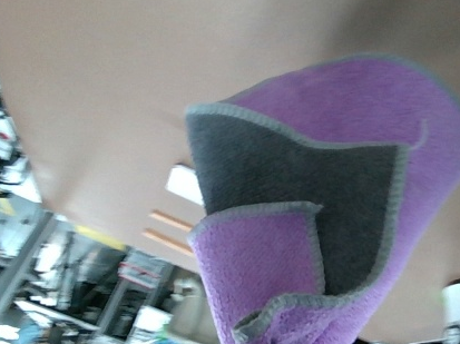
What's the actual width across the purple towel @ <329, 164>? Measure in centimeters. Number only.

11.3

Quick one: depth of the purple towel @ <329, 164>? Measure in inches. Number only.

7.2

